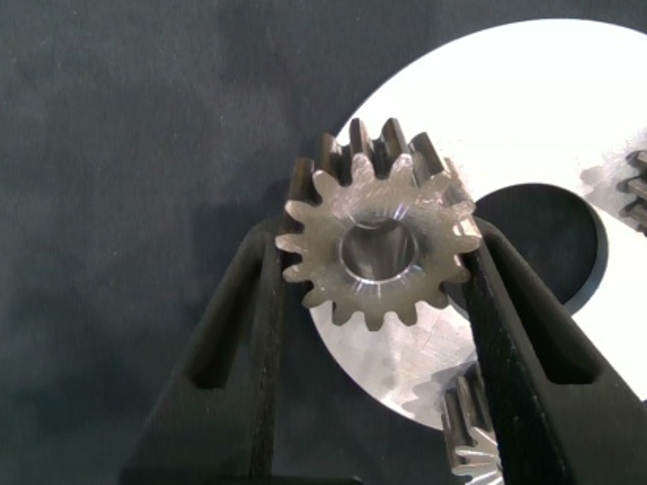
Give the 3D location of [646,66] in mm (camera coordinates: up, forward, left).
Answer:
(46, 134, -85)

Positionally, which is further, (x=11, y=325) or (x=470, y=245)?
(x=11, y=325)

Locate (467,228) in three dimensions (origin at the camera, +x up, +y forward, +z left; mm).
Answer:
(3, 103, -29)

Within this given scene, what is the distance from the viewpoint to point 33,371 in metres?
0.196

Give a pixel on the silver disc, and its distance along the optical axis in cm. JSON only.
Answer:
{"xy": [599, 113], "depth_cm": 13.8}

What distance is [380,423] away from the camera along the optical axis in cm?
19.0

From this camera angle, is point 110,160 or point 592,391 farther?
point 110,160

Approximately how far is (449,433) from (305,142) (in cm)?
10.3

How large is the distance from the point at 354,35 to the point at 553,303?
3.67 inches

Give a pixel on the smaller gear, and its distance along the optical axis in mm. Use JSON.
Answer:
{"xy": [380, 258], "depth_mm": 111}

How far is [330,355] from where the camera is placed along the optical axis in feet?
0.596

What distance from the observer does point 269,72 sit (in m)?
0.150

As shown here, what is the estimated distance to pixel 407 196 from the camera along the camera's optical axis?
0.099 m

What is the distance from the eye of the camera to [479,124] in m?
0.141

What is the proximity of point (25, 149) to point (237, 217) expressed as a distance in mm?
71

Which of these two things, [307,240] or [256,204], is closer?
[307,240]

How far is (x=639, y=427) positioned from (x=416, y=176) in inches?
2.25

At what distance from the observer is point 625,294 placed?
0.510 ft

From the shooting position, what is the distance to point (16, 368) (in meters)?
0.196
